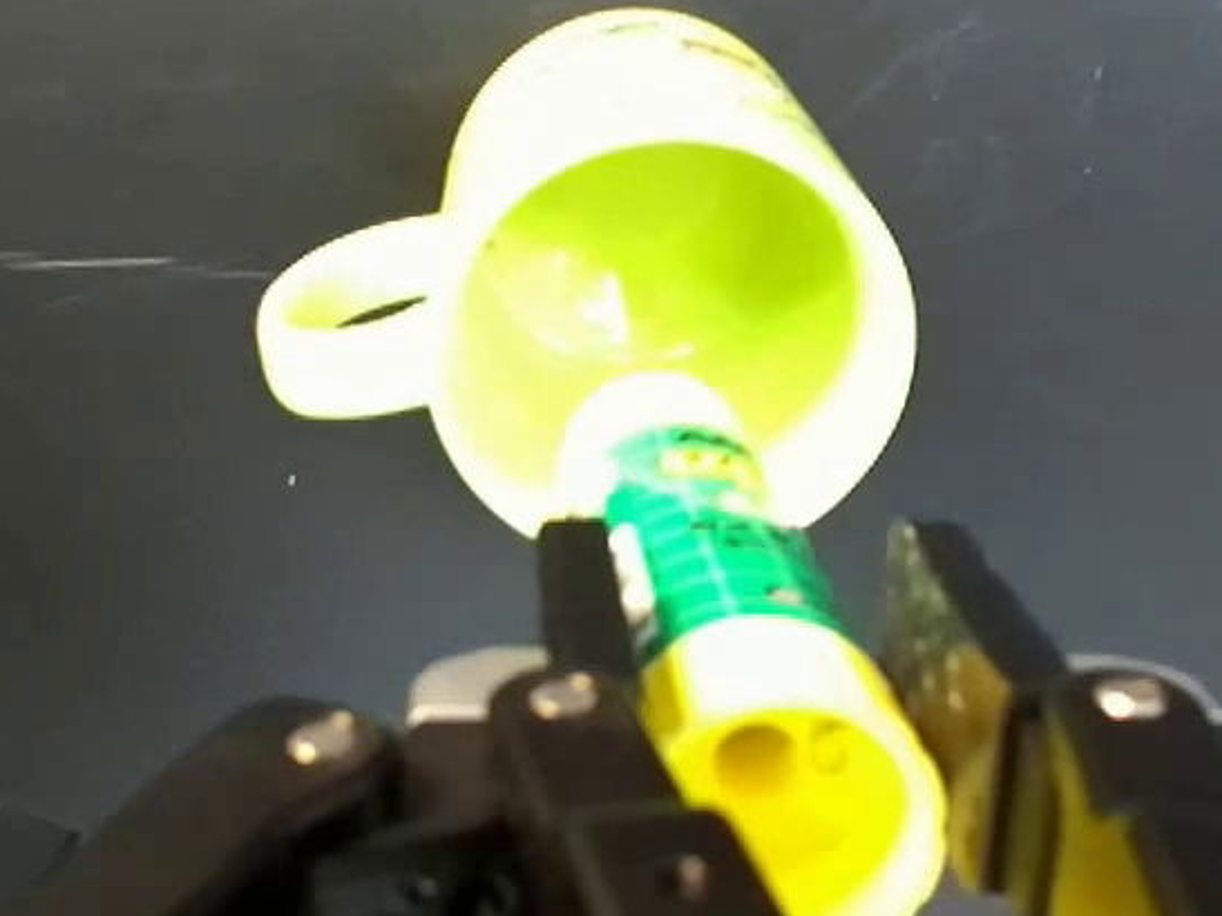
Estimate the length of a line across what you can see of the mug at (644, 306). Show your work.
Physical span ≈ 8.7 cm
Opposite edges: (463, 480), (821, 139)
Span in the image = √((821 − 463)² + (480 − 139)²) = 494 px
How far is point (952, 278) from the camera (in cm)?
38.3
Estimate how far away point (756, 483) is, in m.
0.188
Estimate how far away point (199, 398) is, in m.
0.402
